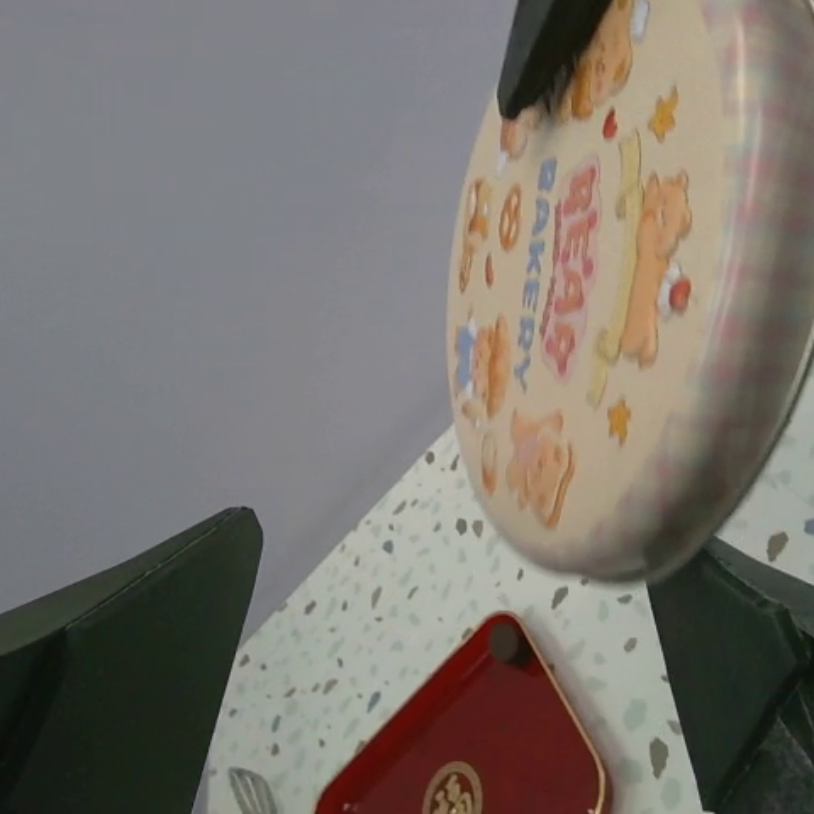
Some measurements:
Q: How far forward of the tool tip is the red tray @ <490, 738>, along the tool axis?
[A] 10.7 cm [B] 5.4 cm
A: [B] 5.4 cm
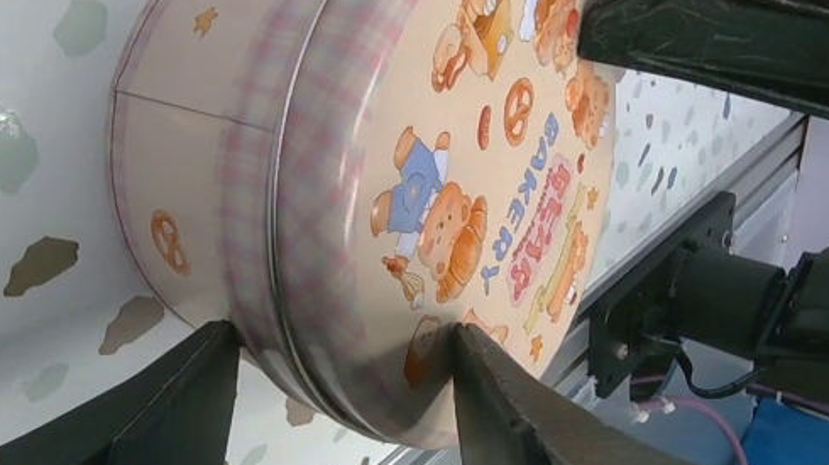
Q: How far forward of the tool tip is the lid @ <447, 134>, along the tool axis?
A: 2.2 cm
